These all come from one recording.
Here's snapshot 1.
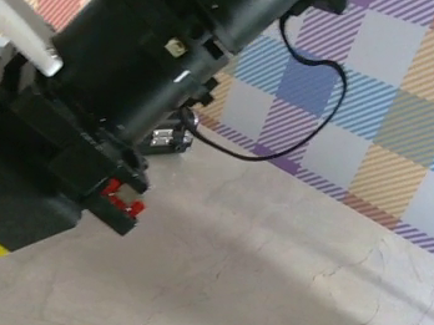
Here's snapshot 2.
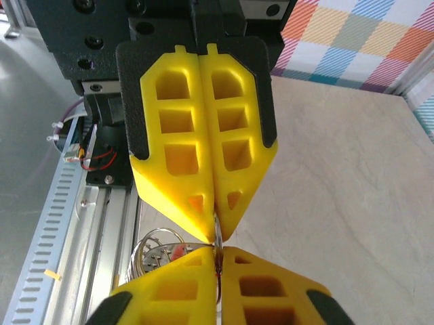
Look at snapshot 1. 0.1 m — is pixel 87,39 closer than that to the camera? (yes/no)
no
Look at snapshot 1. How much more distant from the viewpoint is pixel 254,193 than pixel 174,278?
The distance from the camera to pixel 254,193 minus the distance to pixel 174,278 comes out to 0.21 m.
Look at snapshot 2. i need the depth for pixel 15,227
Measured from the camera, pixel 15,227 is 0.36 m away.
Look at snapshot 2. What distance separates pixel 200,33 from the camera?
Pixel 200,33 appears at a camera distance of 0.09 m.
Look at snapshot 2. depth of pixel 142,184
The distance between the lens and pixel 142,184 is 0.09 m.
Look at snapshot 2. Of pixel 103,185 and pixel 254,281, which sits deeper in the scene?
Between pixel 103,185 and pixel 254,281, the one lying at greater depth is pixel 103,185.
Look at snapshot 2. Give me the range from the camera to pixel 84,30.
Pixel 84,30 lies at roughly 0.09 m from the camera.
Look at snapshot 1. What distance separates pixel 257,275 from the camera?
Pixel 257,275 has a depth from the camera of 0.51 m.
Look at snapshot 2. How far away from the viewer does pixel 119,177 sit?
Looking through the camera, pixel 119,177 is about 0.42 m away.
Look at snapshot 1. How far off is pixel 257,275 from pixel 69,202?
The vector from pixel 69,202 to pixel 257,275 has a length of 0.35 m.
